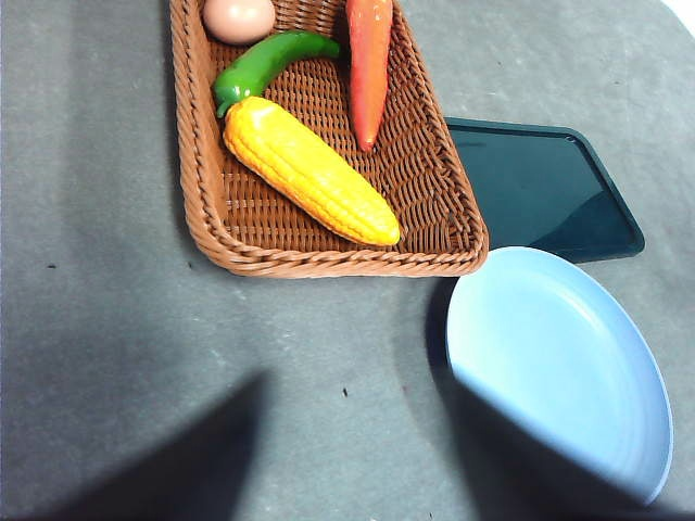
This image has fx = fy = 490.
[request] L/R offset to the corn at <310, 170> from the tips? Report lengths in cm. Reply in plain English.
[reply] Taken left-right from the claw, the corn at <310, 170> is located 3.0 cm left.
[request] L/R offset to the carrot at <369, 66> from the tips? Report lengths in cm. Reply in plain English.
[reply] Taken left-right from the claw, the carrot at <369, 66> is located 1.0 cm right.
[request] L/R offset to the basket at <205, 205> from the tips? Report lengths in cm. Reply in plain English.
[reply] Taken left-right from the claw, the basket at <205, 205> is located 8.0 cm left.
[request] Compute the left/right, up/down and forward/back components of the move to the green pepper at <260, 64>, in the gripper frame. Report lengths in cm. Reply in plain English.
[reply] The fingertips will meet the green pepper at <260, 64> after a gripper-frame move of 7.2 cm left, 7.9 cm up and 29.1 cm forward.
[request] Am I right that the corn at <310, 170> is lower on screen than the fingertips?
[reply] No.
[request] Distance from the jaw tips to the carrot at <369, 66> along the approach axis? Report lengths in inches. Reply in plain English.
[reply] Looking down the gripper's axis, the fingertips are behind the carrot at <369, 66> by 12.9 in.
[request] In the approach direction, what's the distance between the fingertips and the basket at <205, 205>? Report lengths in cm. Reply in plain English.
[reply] The basket at <205, 205> lies ahead of the gripper tips, along the gripper axis, by 14.9 cm.
